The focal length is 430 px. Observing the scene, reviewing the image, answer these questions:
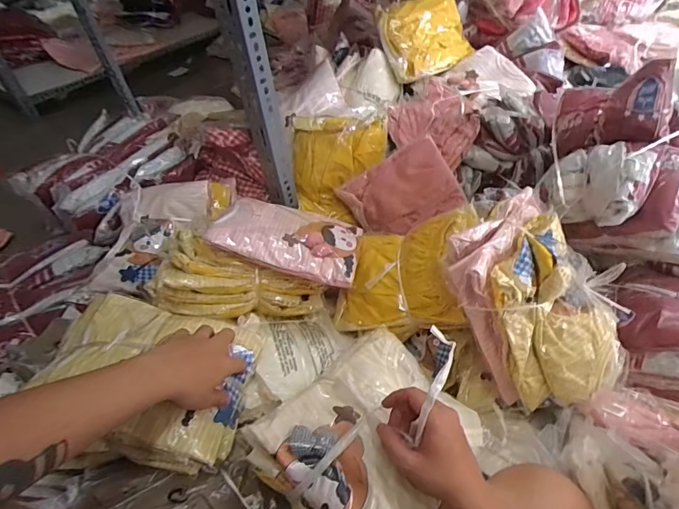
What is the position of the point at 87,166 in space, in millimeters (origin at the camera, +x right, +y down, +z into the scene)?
(-602, -213, 1097)

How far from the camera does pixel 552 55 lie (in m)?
1.08

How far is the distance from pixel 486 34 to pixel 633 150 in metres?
0.78

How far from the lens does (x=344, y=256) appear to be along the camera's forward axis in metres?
0.76

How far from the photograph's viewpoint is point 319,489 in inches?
19.97

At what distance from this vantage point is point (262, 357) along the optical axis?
70.2cm

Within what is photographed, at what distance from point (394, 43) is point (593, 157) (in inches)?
25.02

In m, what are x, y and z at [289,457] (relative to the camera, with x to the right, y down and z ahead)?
(-0.058, 0.243, 0.521)

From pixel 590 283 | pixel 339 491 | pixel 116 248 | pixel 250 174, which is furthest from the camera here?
pixel 250 174

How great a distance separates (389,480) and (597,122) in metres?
0.70

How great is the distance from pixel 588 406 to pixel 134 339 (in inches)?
26.49

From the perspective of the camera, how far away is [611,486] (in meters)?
0.52

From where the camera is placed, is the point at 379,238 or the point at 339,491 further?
the point at 379,238

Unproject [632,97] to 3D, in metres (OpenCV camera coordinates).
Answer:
(0.501, -0.270, 0.690)

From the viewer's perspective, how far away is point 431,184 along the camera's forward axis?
90.3cm

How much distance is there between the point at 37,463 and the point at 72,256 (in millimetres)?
739

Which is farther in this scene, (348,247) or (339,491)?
(348,247)

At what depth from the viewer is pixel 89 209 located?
1.03m

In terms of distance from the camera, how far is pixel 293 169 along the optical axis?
0.97 meters

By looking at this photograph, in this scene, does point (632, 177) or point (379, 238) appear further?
point (379, 238)

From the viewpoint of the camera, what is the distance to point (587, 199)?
0.70 meters

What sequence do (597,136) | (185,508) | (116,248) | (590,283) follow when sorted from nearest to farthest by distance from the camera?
(185,508), (590,283), (597,136), (116,248)

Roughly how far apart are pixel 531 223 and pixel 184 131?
0.95m
